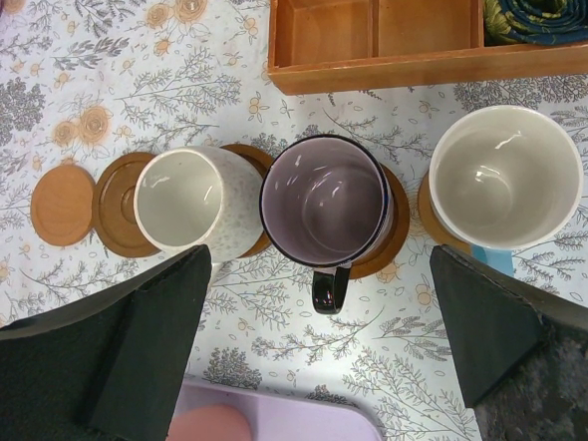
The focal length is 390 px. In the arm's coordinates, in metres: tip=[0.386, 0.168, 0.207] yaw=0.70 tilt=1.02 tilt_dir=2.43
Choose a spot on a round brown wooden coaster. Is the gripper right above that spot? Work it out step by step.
Round brown wooden coaster: at (61, 199)
Going straight down, the gripper lands at: (365, 255)
Error right in the picture ~ -0.351 m
Error up in the picture ~ 0.063 m
Picture right, in the arm's axes = (cos(yaw), sin(yaw)) = (cos(0.70), sin(0.70)) = (0.765, 0.644)
Picture up, in the arm's axes = (-sin(yaw), cos(yaw)) = (-0.644, 0.765)
Move = error right * picture right + error up * picture up = -0.351 * (0.765, 0.644) + 0.063 * (-0.644, 0.765) = (-0.309, -0.178) m
New position = tip + move = (0.386, 0.168) + (-0.309, -0.178) = (0.077, -0.010) m
Length of the move = sqrt((-0.309)**2 + (-0.178)**2) = 0.357 m
Lined up (within 0.02 m)? 0.357 >= 0.02, so no
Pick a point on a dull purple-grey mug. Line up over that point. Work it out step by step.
Dull purple-grey mug: at (326, 196)
Going straight down, the gripper lands at: (365, 255)
Error right in the picture ~ -0.048 m
Error up in the picture ~ 0.052 m
Picture right, in the arm's axes = (cos(yaw), sin(yaw)) = (cos(0.70), sin(0.70)) = (0.765, 0.644)
Picture up, in the arm's axes = (-sin(yaw), cos(yaw)) = (-0.644, 0.765)
Move = error right * picture right + error up * picture up = -0.048 * (0.765, 0.644) + 0.052 * (-0.644, 0.765) = (-0.070, 0.009) m
New position = tip + move = (0.386, 0.168) + (-0.070, 0.009) = (0.316, 0.177) m
Length of the move = sqrt((-0.070)**2 + 0.009**2) = 0.071 m
Already lined up (within 0.02 m)? 0.071 >= 0.02, so no
